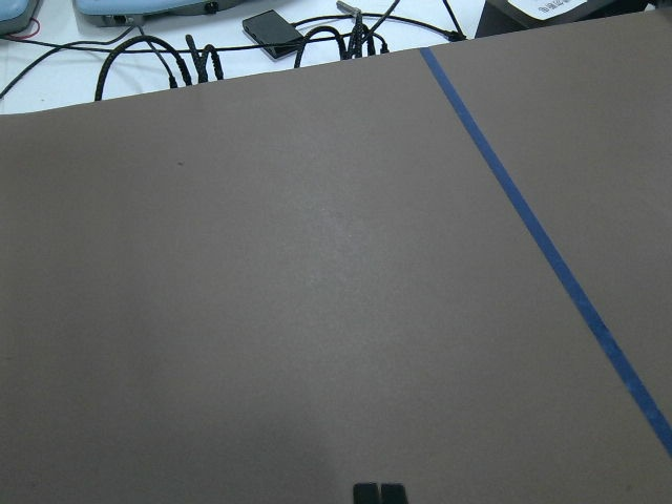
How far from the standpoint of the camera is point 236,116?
366mm

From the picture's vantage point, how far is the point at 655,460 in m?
0.243

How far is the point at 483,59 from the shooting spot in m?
0.415

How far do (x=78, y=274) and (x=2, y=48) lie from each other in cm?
43.6

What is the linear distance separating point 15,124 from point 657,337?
448 millimetres

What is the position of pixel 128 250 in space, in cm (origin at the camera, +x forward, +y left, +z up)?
(29.8, 12.8, 0.0)

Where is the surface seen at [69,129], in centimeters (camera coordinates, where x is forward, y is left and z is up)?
(35.1, 19.3, 8.7)

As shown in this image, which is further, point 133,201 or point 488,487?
point 133,201

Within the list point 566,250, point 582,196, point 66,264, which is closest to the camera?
point 66,264

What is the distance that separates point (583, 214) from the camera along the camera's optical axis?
32.7 centimetres

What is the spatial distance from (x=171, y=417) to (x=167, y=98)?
0.243m

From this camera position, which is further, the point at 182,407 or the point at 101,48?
the point at 101,48

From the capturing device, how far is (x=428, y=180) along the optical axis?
1.112 feet

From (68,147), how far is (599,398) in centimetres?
37.2

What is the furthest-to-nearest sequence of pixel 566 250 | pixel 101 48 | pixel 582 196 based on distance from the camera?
pixel 101 48
pixel 582 196
pixel 566 250

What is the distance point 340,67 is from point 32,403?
0.319 metres

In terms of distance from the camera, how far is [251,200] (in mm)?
323

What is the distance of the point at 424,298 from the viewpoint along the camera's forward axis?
0.288 m

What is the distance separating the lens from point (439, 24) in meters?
0.620

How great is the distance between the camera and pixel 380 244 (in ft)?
1.012

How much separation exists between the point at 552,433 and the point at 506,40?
1.106ft

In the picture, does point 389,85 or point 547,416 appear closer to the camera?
point 547,416

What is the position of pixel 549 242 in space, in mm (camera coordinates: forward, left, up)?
(314, -137, 5)
